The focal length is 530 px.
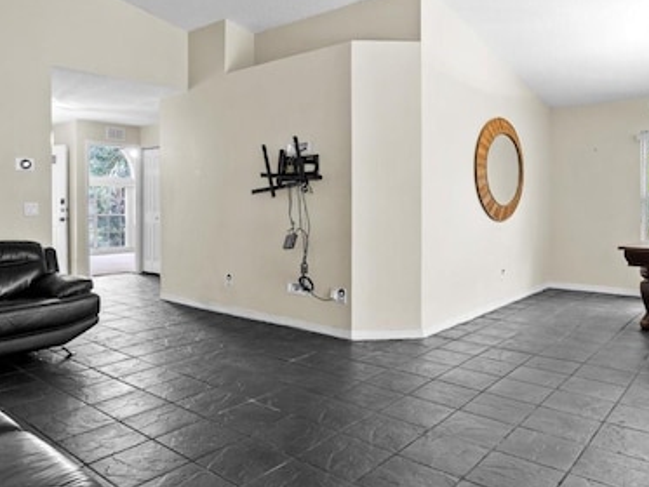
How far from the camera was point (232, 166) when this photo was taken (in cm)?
538

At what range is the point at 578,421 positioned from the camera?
9.27 feet

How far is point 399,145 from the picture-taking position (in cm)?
438

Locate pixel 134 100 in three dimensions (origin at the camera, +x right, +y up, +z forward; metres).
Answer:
(-2.27, 1.72, 6.28)

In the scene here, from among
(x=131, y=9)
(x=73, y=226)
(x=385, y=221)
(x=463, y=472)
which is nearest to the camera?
(x=463, y=472)

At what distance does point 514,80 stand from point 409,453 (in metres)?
4.87

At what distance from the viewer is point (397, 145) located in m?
4.39

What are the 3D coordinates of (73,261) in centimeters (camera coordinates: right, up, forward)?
(-379, -27, 802)

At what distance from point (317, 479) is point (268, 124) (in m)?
3.53

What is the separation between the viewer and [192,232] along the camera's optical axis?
588 centimetres

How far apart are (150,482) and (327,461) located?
0.75 m

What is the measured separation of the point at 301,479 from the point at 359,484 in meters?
0.24

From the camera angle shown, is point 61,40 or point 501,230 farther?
point 501,230

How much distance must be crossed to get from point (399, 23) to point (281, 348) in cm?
287

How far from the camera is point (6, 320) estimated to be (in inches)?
141

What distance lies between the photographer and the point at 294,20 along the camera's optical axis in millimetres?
5173

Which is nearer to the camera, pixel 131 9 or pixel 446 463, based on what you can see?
pixel 446 463

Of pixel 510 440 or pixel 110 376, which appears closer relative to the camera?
pixel 510 440

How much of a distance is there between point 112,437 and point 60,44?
12.5 feet

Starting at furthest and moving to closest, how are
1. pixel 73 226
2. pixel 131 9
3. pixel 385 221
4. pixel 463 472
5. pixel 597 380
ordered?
pixel 73 226 > pixel 131 9 > pixel 385 221 > pixel 597 380 > pixel 463 472

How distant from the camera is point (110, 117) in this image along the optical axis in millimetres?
7647

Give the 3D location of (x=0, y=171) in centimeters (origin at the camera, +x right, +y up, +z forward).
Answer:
(-281, 63, 456)

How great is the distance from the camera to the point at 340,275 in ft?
15.0
